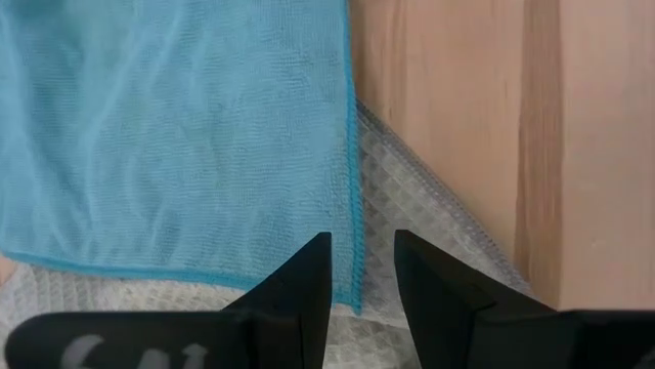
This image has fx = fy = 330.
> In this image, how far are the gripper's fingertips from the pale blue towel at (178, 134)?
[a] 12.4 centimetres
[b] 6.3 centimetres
[a] 12.4 centimetres
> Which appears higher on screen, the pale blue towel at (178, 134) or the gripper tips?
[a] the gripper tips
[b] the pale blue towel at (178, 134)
[b] the pale blue towel at (178, 134)
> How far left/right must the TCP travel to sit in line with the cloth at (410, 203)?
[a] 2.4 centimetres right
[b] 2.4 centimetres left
[a] 2.4 centimetres right
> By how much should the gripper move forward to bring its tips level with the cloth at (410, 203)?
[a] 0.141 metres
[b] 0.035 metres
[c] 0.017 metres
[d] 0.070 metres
[b] 0.035 metres
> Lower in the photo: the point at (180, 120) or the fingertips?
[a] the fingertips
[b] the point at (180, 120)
[a] the fingertips
